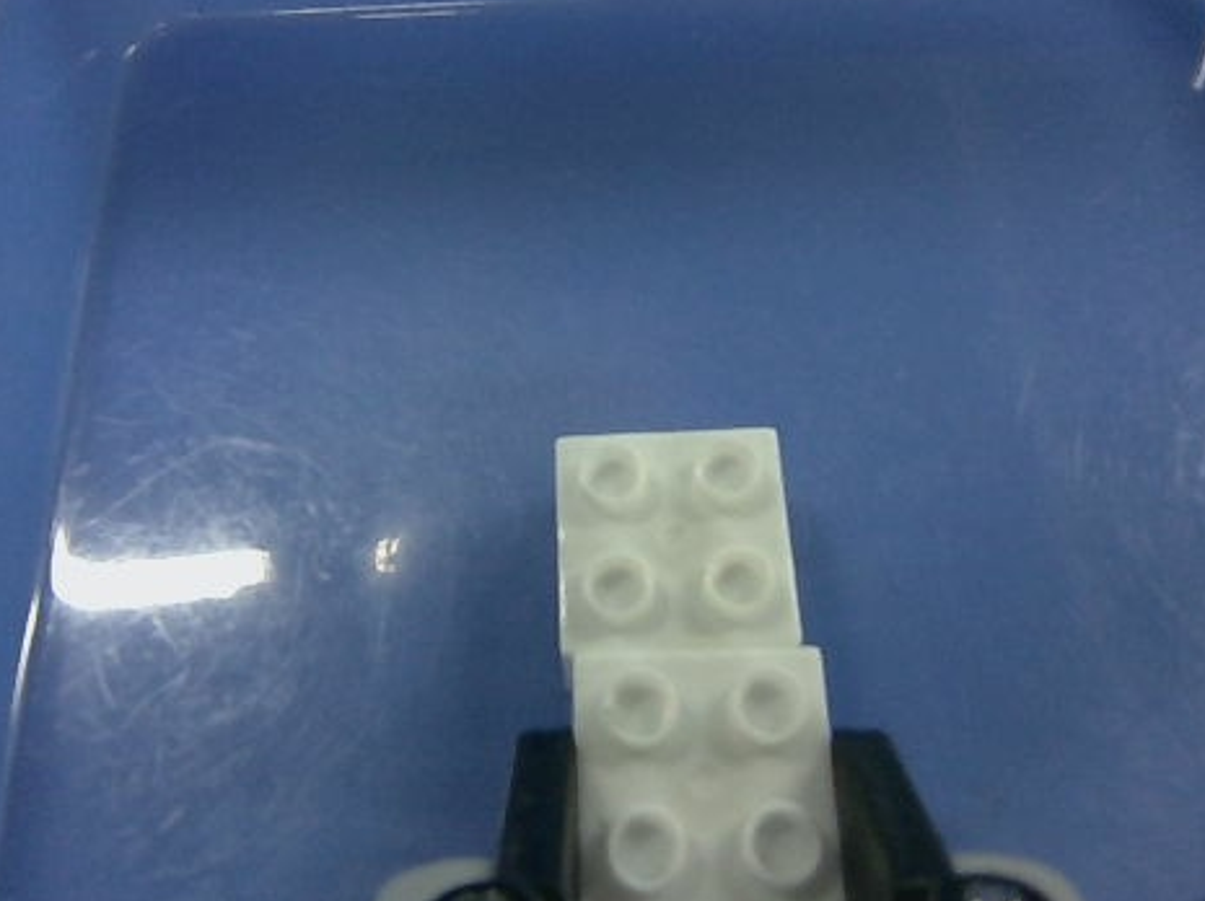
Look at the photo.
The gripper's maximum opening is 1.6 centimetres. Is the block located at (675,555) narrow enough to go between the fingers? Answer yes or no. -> no
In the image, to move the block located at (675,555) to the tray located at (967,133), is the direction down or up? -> up
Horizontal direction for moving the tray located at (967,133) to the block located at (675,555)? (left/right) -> left
